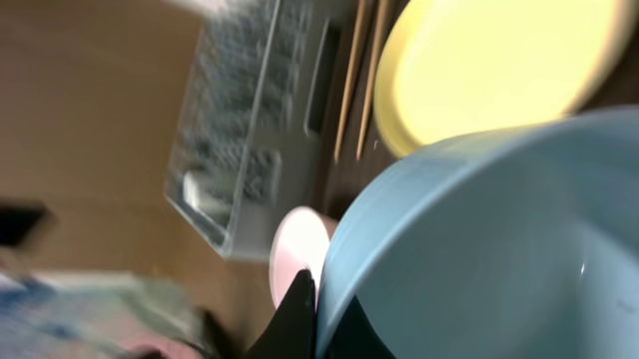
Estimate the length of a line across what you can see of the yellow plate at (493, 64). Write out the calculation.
Real size ≈ 17.4 cm
Edge pixels: (376, 78), (603, 78)
Size in the image = 603 - 376 = 227 px
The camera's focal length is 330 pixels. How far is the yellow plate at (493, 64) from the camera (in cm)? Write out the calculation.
Distance from the camera = focal length × real size / size in the image = 330 × 17.4 / 227 = 25.3 cm
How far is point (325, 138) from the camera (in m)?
0.403
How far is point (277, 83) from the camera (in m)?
0.388
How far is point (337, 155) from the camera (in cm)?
38.2
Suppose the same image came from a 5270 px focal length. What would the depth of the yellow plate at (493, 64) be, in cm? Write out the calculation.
Distance from the camera = focal length × real size / size in the image = 5270 × 17.4 / 227 = 404.0 cm
